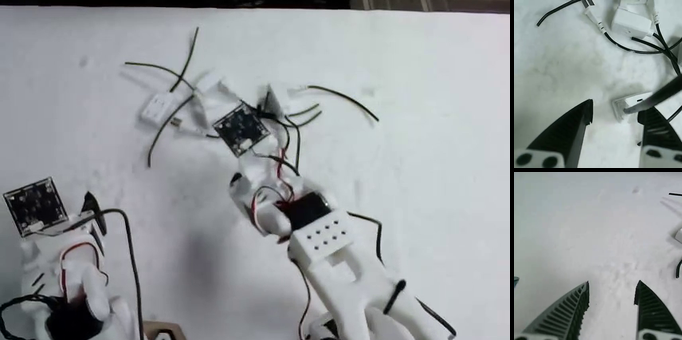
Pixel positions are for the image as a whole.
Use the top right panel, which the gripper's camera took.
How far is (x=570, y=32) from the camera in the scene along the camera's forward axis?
0.22 m

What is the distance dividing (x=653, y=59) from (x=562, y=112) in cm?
14.2

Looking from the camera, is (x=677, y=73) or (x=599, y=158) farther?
(x=677, y=73)

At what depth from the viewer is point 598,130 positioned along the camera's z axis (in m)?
0.20

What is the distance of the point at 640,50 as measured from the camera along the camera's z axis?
0.22 metres

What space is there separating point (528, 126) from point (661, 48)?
20.4cm

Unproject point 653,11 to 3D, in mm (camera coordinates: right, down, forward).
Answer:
(79, -105, 224)

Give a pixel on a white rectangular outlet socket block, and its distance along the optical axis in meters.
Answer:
[631,22], 0.196 meters

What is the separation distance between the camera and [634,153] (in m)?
0.19

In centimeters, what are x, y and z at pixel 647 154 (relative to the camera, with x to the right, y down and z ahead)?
(2.3, 3.4, 7.5)

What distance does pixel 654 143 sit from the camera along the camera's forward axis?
0.08 m

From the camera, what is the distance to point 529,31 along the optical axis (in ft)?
0.70

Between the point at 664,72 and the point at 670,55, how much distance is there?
2.4 centimetres

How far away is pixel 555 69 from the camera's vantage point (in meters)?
0.21

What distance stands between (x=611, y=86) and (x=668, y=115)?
0.08m

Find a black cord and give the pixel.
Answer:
(681, 108)

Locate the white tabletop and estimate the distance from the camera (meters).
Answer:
(542,70), 0.205 meters

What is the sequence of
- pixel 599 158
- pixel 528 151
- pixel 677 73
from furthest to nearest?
1. pixel 677 73
2. pixel 599 158
3. pixel 528 151

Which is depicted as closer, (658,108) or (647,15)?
(658,108)

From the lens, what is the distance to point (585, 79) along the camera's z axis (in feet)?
0.68
